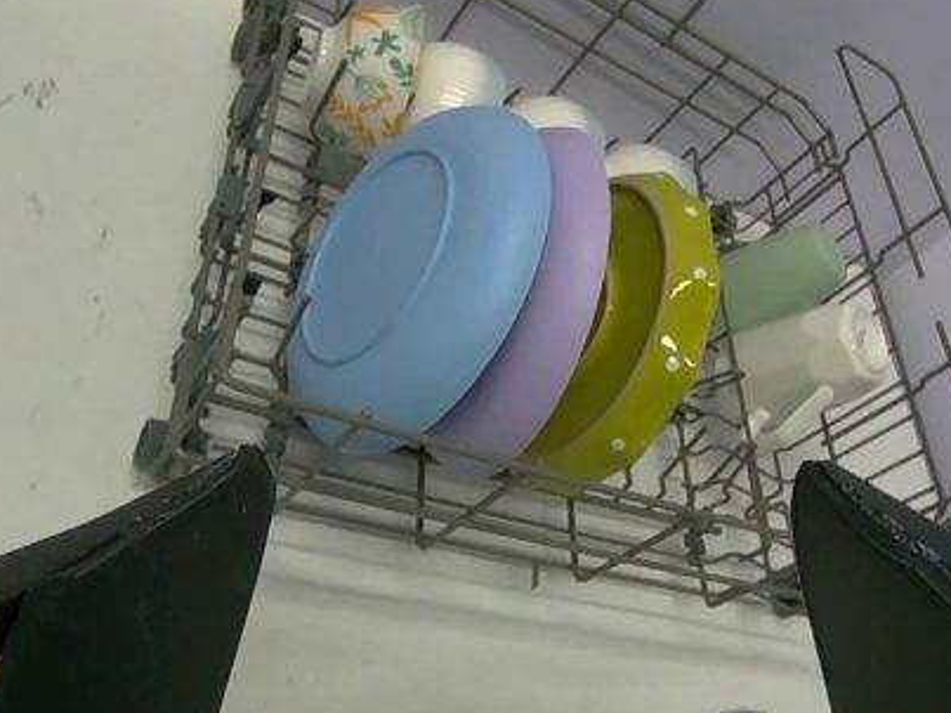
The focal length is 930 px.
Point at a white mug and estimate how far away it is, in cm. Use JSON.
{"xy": [808, 362], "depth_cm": 67.2}
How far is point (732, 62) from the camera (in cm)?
81.1
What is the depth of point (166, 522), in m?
0.113
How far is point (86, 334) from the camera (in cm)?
50.3
